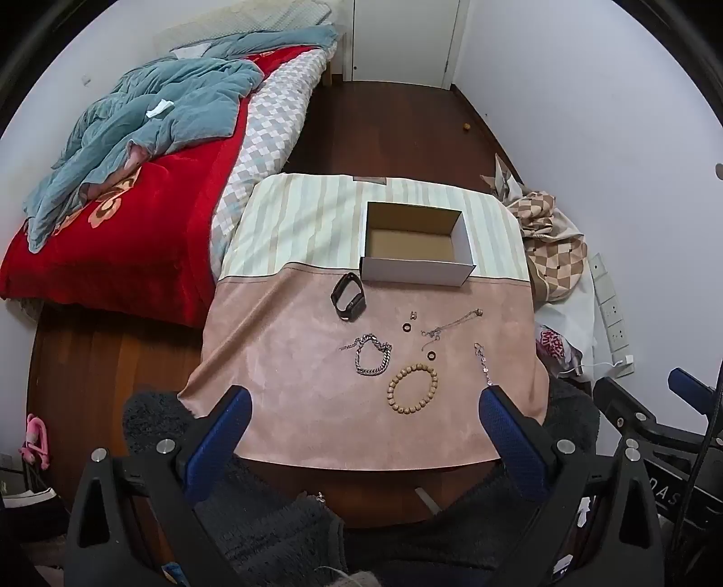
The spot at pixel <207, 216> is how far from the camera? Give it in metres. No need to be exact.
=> 0.46
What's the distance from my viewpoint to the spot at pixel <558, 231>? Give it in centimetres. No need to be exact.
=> 80
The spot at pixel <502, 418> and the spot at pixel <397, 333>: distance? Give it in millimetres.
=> 342
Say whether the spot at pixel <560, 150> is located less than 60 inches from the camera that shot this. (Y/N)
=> Y
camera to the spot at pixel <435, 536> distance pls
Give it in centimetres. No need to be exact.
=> 28
